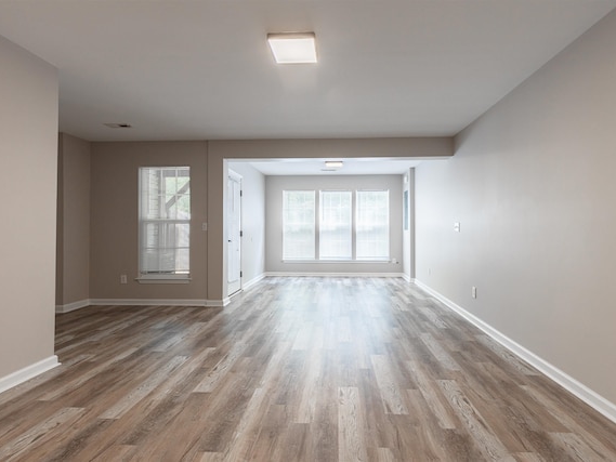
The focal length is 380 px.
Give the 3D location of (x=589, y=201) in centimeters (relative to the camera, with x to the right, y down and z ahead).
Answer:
(184, -19, 243)

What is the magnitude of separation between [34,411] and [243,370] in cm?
134

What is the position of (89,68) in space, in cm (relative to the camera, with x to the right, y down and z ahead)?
(-182, -136, 327)

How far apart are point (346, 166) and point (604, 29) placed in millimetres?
5795

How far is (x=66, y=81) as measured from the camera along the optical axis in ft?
11.7

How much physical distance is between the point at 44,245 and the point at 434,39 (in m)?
3.35

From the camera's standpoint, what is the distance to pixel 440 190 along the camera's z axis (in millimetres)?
6124

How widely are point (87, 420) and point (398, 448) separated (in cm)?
180

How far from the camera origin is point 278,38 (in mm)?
2603

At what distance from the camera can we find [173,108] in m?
4.28

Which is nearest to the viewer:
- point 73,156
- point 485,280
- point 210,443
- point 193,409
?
point 210,443

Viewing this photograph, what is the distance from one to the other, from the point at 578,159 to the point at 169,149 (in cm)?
525

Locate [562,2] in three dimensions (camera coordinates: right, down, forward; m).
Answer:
(1.49, -1.34, 2.19)

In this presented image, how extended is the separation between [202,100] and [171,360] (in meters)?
2.55

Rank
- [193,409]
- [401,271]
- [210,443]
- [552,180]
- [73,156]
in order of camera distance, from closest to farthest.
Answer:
[210,443] → [193,409] → [552,180] → [73,156] → [401,271]

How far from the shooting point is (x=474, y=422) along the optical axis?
2.19 m

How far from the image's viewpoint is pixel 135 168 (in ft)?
19.6

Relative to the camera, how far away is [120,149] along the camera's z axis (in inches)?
236

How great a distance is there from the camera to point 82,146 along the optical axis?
19.2ft

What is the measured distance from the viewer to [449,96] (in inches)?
148

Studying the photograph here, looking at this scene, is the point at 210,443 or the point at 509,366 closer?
the point at 210,443

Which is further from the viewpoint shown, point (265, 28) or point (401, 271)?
point (401, 271)

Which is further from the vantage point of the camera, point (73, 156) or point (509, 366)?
point (73, 156)
